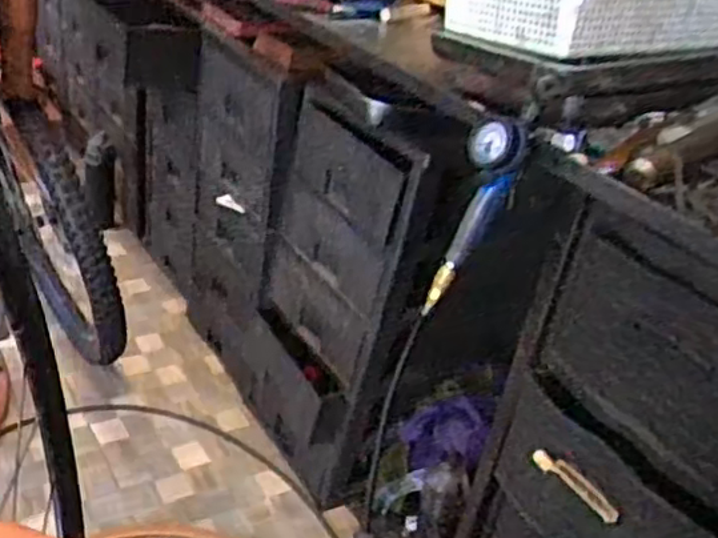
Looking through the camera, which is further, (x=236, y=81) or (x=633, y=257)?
(x=236, y=81)

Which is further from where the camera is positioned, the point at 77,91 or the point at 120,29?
the point at 77,91

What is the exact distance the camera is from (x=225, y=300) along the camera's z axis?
1.856 metres

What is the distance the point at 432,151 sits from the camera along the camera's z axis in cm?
121.8

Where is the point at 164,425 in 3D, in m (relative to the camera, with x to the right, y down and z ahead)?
(-0.421, 0.339, 1.693)

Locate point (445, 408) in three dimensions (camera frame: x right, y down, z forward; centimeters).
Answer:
(14.1, 23.4, 137.4)

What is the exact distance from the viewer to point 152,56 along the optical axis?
200.3 cm

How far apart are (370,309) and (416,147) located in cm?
30.3

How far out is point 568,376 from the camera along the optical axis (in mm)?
1077

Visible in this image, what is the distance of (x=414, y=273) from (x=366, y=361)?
22.1 cm

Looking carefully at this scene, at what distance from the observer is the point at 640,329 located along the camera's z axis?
94.9 centimetres

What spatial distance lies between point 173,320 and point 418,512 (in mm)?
860

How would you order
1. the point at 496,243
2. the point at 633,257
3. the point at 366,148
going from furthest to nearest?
the point at 366,148 > the point at 496,243 > the point at 633,257

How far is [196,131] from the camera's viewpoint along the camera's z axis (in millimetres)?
1847

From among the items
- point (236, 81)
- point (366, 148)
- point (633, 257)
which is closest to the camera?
point (633, 257)

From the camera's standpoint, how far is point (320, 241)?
1.493 m

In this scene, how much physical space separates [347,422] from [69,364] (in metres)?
0.693

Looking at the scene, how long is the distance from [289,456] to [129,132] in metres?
1.078

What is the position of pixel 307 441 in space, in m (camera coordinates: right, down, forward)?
(-0.103, 0.338, 1.566)

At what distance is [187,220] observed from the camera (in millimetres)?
1981

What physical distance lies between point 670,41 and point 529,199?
0.922ft

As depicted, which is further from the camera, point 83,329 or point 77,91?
point 77,91

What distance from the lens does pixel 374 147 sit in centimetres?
130.7
